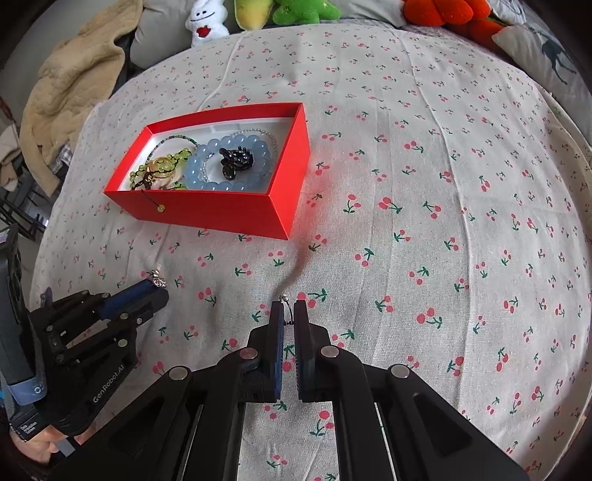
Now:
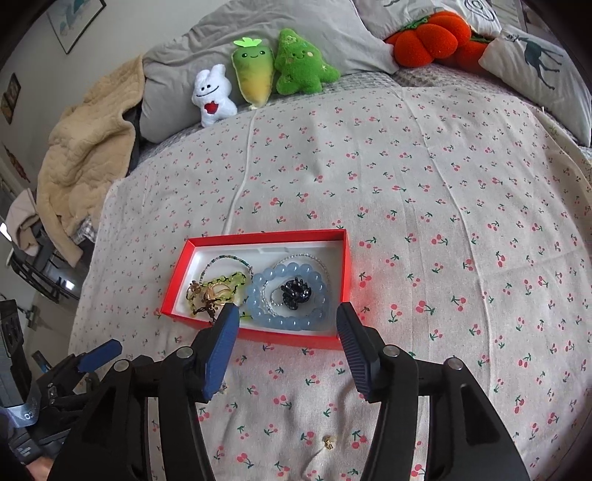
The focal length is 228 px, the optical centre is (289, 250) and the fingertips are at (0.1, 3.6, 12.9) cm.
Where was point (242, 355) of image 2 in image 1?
[176, 242]
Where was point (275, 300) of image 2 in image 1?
[215, 173]
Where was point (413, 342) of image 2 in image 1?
[372, 237]
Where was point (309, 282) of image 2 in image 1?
[252, 150]
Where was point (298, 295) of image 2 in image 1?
[236, 160]
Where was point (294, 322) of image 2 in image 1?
[227, 188]
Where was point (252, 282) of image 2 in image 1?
[196, 154]
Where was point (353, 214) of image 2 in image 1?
[321, 111]
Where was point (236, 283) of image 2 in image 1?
[180, 157]
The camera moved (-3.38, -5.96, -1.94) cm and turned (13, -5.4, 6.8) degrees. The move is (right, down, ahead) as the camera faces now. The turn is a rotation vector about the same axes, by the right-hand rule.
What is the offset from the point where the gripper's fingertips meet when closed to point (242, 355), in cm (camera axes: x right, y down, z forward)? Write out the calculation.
Match in image 1: (176, 242)
Lens distortion: too large to triangulate
Depth ≈ 20.9 cm
Right of the camera ≈ -4.8 cm
Down from the camera ≈ 10.6 cm
From the fingertips = (right, down, depth) - fingertips = (-4.8, 10.6, 20.9) - (0.1, 3.6, 12.9) = (-4.9, 7.0, 8.0) cm
Is that point where the fingertips would close? no
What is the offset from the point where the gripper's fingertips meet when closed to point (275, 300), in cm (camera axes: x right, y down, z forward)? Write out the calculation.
Match in image 1: (215, 173)
Lens distortion: too large to triangulate
Depth ≈ 19.8 cm
Right of the camera ≈ -1.2 cm
Down from the camera ≈ 4.5 cm
From the fingertips = (right, down, depth) - fingertips = (-1.2, 4.5, 19.8) - (0.1, 3.6, 12.9) = (-1.3, 0.9, 6.9) cm
Is that point where the fingertips would close? no
